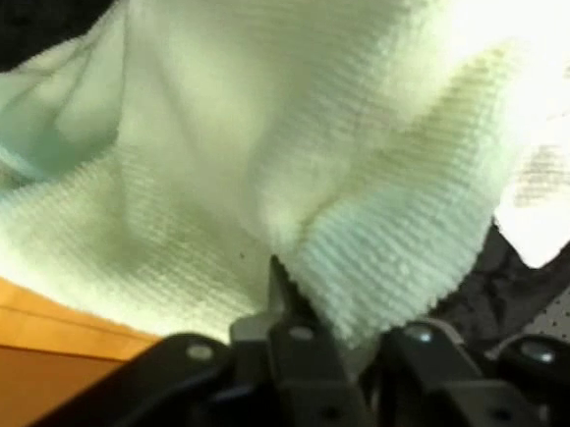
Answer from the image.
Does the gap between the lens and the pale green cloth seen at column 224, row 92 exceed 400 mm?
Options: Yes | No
No

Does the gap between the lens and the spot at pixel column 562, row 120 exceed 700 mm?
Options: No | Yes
No

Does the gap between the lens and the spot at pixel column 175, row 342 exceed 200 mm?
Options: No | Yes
No

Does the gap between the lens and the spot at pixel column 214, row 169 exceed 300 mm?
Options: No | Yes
No

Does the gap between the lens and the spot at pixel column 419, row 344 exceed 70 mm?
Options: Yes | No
Yes

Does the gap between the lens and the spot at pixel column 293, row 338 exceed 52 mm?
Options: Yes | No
Yes

